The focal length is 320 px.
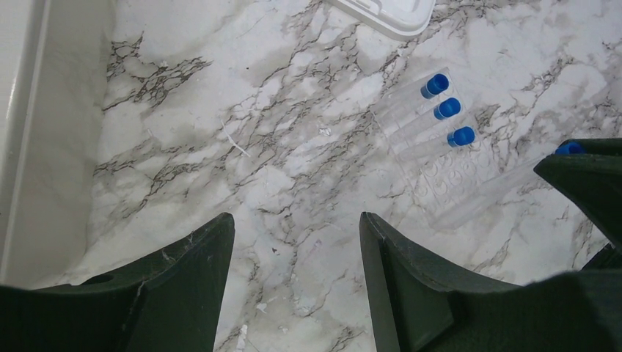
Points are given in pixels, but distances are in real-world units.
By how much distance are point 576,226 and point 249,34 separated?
0.41m

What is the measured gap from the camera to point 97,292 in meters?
0.06

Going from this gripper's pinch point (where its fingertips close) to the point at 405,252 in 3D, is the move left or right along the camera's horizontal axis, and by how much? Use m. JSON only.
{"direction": "right", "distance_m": 0.035}

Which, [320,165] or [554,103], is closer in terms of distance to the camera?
[320,165]

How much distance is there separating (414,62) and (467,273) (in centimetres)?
29.4

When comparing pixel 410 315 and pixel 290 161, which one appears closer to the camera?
pixel 410 315

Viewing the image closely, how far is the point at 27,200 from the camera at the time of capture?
12.6 centimetres

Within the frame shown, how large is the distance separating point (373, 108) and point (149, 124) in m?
0.20

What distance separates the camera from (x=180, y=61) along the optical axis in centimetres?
26.5

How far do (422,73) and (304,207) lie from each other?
0.19 meters

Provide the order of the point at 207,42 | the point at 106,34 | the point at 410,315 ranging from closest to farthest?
the point at 410,315
the point at 106,34
the point at 207,42

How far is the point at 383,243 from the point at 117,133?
233mm

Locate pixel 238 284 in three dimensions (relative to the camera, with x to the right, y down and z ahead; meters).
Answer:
(-0.061, 0.084, 0.256)

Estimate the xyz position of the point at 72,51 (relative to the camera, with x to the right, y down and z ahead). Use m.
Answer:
(-0.124, -0.066, 0.161)

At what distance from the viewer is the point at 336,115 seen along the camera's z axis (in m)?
0.30

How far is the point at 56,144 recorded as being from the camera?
15.0 cm

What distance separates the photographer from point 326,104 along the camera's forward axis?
0.30 metres

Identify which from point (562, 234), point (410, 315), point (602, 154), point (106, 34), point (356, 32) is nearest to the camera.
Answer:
point (410, 315)

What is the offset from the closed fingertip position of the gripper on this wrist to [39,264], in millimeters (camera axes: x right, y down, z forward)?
(-125, 22, 3)

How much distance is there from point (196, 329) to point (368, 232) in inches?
2.75

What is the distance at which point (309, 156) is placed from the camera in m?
0.28

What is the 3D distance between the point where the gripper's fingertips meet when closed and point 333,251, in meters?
0.14

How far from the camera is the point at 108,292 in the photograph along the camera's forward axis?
5.7 centimetres

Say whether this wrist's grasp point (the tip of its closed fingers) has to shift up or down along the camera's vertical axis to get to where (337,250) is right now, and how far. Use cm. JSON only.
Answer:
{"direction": "down", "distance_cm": 4.4}

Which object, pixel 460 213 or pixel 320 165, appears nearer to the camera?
pixel 320 165

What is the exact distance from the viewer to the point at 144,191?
246 mm

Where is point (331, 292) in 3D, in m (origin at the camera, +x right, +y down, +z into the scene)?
(0.015, 0.098, 0.275)
